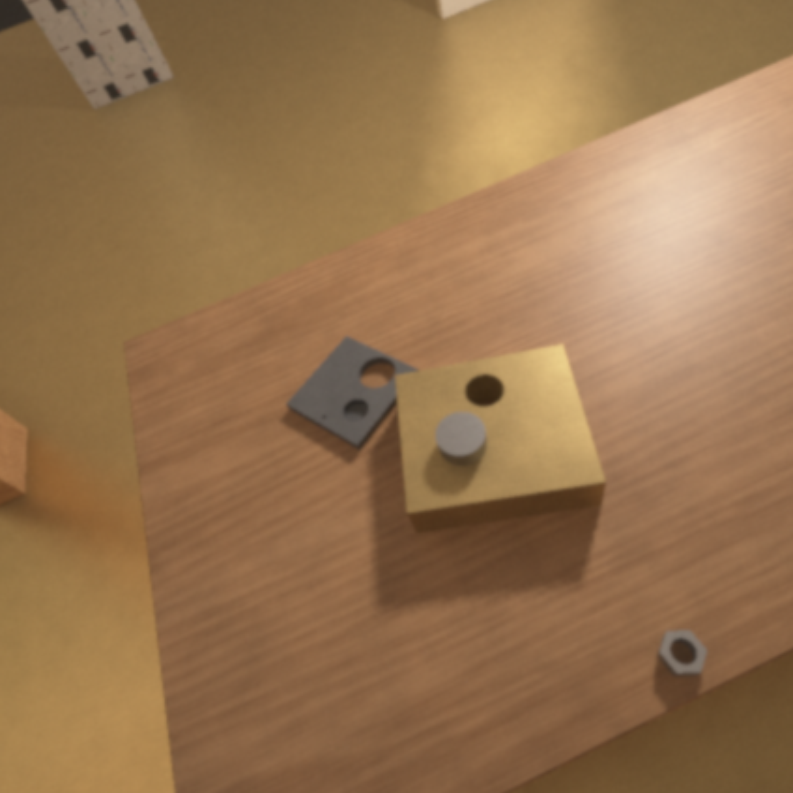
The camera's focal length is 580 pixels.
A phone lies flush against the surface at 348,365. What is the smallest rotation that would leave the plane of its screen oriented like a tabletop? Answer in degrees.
1
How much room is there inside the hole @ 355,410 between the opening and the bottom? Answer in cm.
1.0
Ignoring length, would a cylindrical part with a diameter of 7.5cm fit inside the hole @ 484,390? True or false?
False
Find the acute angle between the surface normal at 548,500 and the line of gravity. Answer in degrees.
89
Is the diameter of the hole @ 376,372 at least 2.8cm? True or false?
True
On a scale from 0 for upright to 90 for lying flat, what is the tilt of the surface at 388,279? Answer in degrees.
90
